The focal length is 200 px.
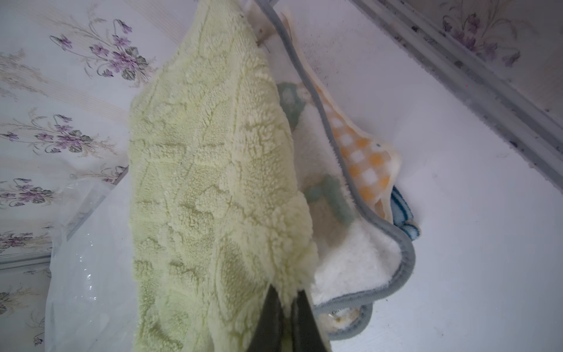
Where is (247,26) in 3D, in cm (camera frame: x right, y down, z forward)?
(-3.1, -12.2, 17.4)

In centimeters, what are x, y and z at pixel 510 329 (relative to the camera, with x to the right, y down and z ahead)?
(23.2, 14.7, 20.0)

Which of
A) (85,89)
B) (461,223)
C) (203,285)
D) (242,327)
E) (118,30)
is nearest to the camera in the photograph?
(242,327)

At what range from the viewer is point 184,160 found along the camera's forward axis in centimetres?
19.3

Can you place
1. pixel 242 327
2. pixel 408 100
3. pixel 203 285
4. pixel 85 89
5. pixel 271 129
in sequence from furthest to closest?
pixel 85 89, pixel 408 100, pixel 203 285, pixel 271 129, pixel 242 327

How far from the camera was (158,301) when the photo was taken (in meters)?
0.177

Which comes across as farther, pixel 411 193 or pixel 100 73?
pixel 100 73

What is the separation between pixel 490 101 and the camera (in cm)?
24.9

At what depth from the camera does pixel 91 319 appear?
502 millimetres

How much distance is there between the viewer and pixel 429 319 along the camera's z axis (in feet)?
0.749

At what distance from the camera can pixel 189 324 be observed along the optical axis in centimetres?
15.2

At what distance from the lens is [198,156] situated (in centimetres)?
18.1

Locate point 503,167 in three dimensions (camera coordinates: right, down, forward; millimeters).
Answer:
(246, -8, 219)

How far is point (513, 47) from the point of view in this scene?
235mm

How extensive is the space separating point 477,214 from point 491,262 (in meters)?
0.048

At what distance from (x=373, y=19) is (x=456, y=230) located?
30.2cm

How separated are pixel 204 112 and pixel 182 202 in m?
0.081

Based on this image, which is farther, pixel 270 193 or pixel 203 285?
pixel 203 285

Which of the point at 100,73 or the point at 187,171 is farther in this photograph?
the point at 100,73

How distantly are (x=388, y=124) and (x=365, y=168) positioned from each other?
11.2 centimetres

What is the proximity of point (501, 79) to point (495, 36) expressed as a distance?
5.4 cm

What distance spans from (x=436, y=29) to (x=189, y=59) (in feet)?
1.200

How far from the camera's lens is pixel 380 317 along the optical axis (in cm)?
24.9
